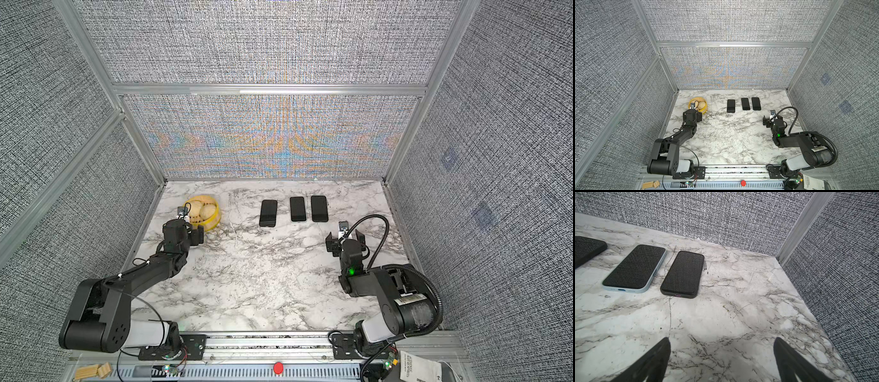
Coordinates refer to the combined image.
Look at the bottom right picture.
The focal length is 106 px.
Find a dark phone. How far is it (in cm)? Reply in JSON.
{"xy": [682, 274], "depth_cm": 25.4}
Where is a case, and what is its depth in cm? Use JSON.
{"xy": [688, 296], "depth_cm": 22.1}
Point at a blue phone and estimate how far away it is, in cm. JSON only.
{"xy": [634, 267], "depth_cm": 23.4}
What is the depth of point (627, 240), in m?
0.32
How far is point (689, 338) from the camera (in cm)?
17.2
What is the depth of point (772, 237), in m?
0.45
